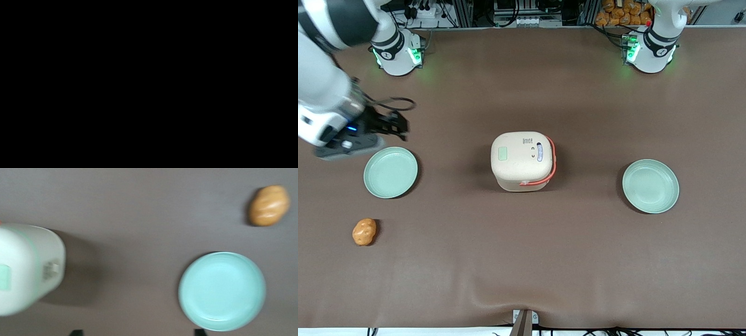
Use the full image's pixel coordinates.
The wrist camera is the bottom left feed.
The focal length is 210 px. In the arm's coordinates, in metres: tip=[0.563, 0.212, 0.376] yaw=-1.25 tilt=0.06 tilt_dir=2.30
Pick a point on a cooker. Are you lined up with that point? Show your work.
Cooker: at (14, 270)
Where the gripper would land: (159, 254)
Offset right in the image: about -0.239 m
Offset up in the image: about 0.005 m, after correcting for the viewing angle (in raw pixels, the point is below the landing spot)
Image right, in the arm's axes = (cos(yaw), sin(yaw)) = (cos(-1.25), sin(-1.25)) = (0.315, -0.949)
Image up, in the arm's axes = (-sin(yaw), cos(yaw)) = (0.949, 0.315)
Move = offset right * image right + offset up * image up = -0.239 * (0.315, -0.949) + 0.005 * (0.949, 0.315) = (-0.071, 0.228) m
New position = tip + move = (0.563, 0.212) + (-0.071, 0.228) = (0.492, 0.440) m
Length of the move = sqrt((-0.071)^2 + 0.228^2) = 0.239 m
Lined up (within 0.02 m)? 0.239 >= 0.02, so no
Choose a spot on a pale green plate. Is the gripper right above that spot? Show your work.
Pale green plate: at (222, 290)
Where the gripper would land: (159, 254)
Offset right in the image: about 0.154 m
Offset up in the image: about -0.092 m
Image right, in the arm's axes = (cos(yaw), sin(yaw)) = (cos(-1.25), sin(-1.25)) = (0.315, -0.949)
Image up, in the arm's axes = (-sin(yaw), cos(yaw)) = (0.949, 0.315)
Move = offset right * image right + offset up * image up = 0.154 * (0.315, -0.949) + (-0.092) * (0.949, 0.315) = (-0.039, -0.175) m
New position = tip + move = (0.563, 0.212) + (-0.039, -0.175) = (0.524, 0.037) m
Length of the move = sqrt((-0.039)^2 + (-0.175)^2) = 0.179 m
Lined up (within 0.02 m)? 0.179 >= 0.02, so no
